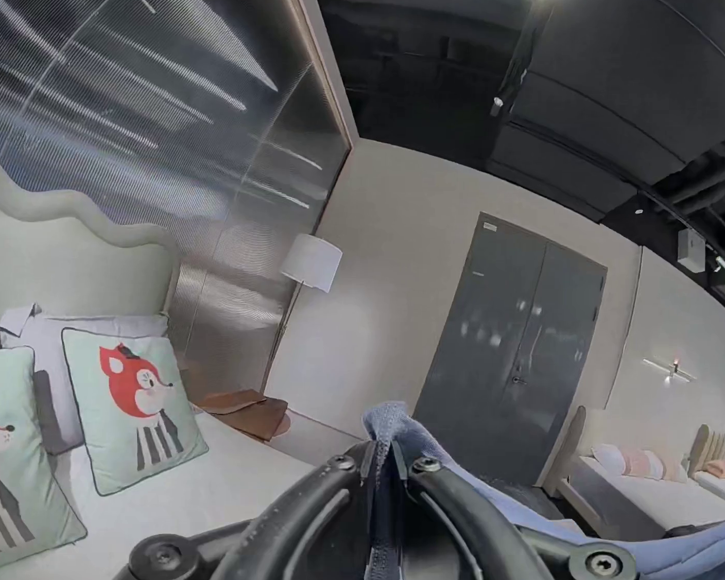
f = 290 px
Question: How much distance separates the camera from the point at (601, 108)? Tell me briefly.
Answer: It's 119 centimeters away.

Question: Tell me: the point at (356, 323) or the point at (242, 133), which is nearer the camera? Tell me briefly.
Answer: The point at (242, 133), by the look of it.

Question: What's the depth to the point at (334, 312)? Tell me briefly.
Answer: The camera is 257 centimeters from the point at (334, 312).

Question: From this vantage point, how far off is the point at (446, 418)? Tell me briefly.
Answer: Looks like 232 centimeters.

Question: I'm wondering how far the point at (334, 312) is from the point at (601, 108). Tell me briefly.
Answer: My estimate is 259 centimeters.

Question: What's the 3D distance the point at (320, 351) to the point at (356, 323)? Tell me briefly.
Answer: That's roughly 41 centimeters.

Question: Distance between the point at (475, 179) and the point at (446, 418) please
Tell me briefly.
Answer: About 225 centimeters.

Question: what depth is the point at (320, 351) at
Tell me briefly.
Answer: The camera is 254 centimeters from the point at (320, 351).

